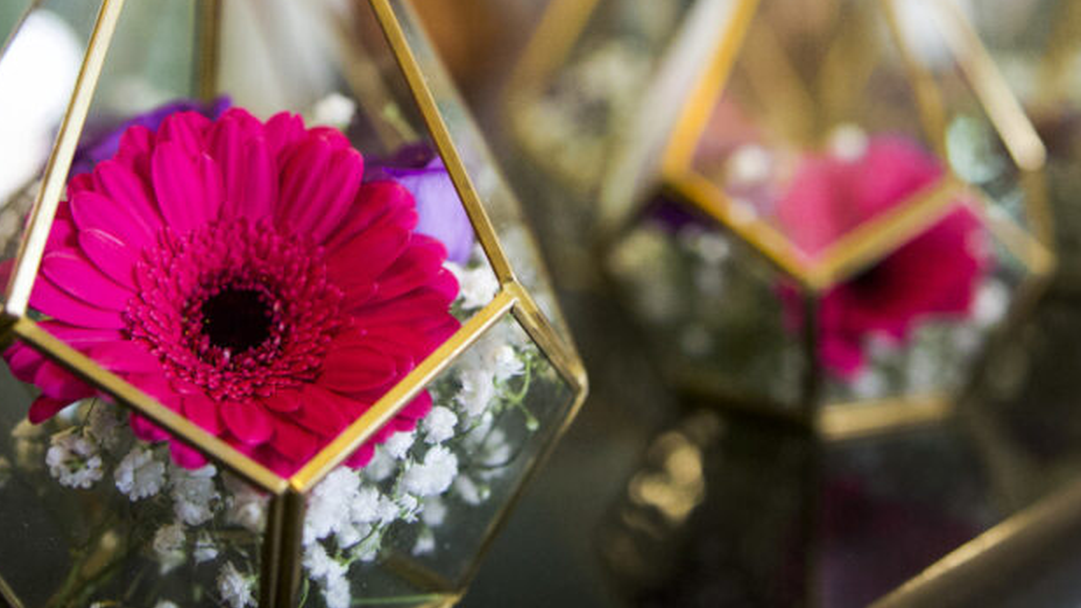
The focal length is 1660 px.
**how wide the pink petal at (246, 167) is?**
~11 millimetres

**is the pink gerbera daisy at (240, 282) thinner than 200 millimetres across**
yes

